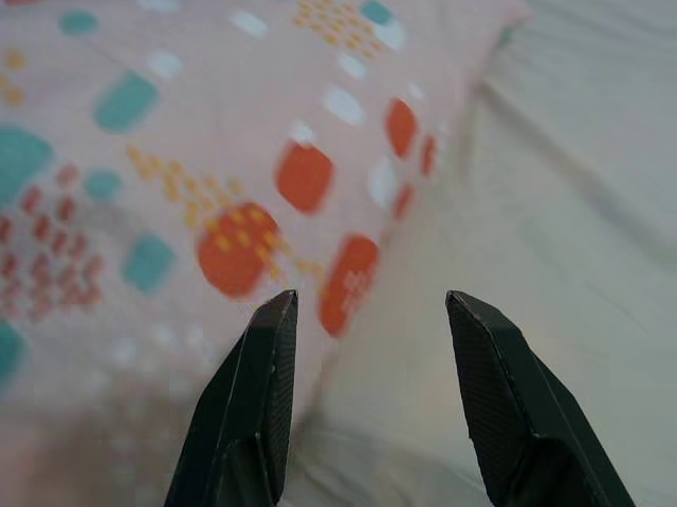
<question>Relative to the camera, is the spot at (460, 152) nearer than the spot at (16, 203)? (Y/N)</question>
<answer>N.</answer>
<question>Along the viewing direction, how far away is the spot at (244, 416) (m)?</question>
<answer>Depth: 0.072 m.</answer>
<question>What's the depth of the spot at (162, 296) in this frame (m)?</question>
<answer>It's about 0.153 m away.</answer>
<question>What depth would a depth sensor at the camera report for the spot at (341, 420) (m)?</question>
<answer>About 0.209 m from the camera.</answer>
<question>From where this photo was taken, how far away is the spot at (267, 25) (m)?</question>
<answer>Somewhere near 0.231 m.</answer>
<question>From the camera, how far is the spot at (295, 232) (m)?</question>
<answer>Somewhere near 0.192 m.</answer>
